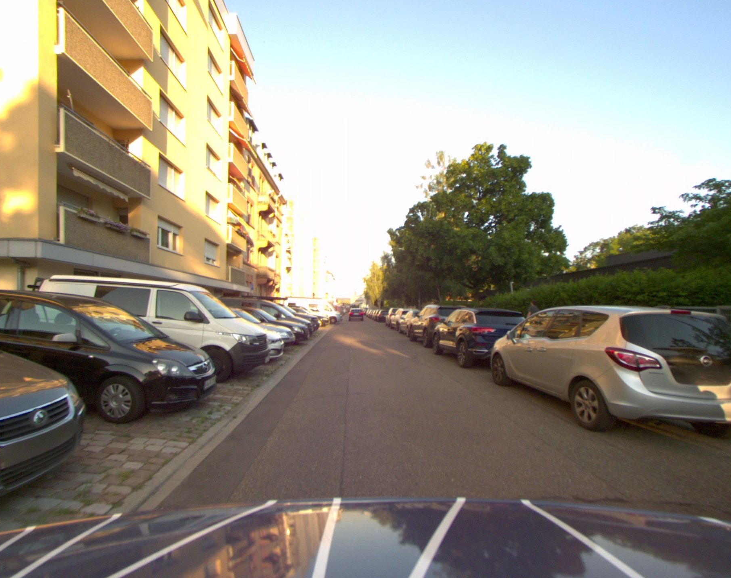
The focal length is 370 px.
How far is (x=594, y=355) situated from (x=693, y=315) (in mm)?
8233

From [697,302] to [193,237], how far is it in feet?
66.0

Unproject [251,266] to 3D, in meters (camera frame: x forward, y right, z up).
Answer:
(30.44, -9.82, 1.87)

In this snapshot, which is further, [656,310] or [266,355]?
[656,310]

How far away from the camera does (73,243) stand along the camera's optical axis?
1017 cm

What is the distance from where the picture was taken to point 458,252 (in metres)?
22.8

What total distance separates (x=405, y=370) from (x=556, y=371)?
15.0 feet

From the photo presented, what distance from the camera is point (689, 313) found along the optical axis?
10312 mm

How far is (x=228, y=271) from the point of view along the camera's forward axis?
24350 millimetres

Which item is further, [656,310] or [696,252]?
[696,252]

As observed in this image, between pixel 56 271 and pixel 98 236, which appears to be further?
pixel 98 236

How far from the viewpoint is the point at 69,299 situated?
22.7ft

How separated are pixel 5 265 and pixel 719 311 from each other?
63.1 feet

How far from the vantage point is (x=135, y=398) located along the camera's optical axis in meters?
4.43

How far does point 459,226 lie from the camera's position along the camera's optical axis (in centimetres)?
2524

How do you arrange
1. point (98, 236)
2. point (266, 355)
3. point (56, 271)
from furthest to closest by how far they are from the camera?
point (98, 236)
point (56, 271)
point (266, 355)

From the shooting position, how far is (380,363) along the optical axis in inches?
424

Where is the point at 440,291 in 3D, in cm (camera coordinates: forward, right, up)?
(4092, 791, -43)

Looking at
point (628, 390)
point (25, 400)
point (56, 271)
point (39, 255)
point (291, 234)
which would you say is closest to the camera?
point (25, 400)

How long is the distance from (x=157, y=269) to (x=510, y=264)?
1852 cm

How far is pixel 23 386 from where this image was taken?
3.12 m

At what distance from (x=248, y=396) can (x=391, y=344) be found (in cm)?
1007

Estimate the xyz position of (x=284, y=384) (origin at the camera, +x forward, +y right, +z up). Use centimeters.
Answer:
(801, -187, -216)
